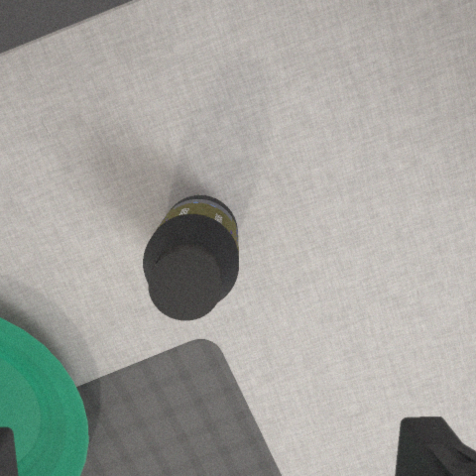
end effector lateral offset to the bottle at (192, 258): Left: 0.7 cm
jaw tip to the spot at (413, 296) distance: 22.3 cm
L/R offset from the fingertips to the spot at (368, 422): Right: 10.4 cm
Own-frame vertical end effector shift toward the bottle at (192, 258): Up
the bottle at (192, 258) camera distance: 19.1 cm
